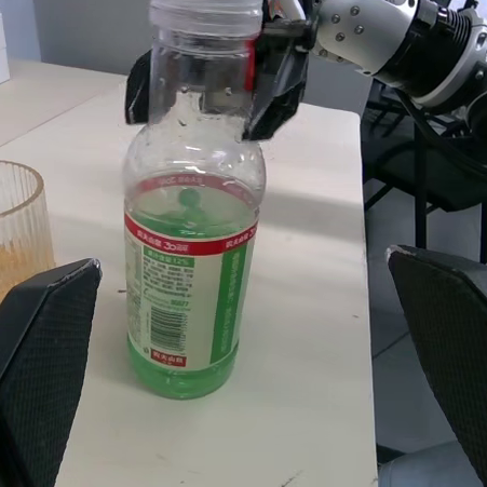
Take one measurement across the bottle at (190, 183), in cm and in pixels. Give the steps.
Actual size ≈ 6.0 cm
Edge pixels: (124, 183), (265, 183)
Size in the image = 265 - 124 = 141 px
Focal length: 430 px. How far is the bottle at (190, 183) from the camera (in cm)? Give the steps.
Distance = focal length · actual size / size in the image = 430 · 6.0 / 141 = 18.3 cm
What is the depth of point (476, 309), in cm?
6.9
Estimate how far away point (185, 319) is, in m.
0.204
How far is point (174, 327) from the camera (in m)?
0.207
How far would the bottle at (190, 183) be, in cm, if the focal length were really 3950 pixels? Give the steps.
Distance = focal length · actual size / size in the image = 3950 · 6.0 / 141 = 168.1 cm
